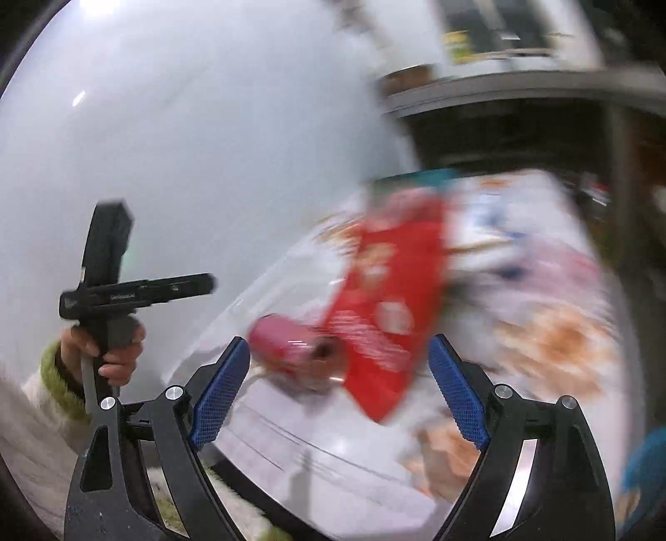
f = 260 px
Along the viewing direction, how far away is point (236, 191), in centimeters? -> 49.2 cm.
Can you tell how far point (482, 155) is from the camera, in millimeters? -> Its depth is about 1162 mm.
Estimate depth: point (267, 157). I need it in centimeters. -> Looks like 54.8 cm.
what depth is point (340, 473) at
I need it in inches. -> 6.8 in or so.
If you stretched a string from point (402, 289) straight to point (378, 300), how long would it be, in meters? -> Around 0.029 m, point to point.
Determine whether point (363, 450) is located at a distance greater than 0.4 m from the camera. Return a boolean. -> false
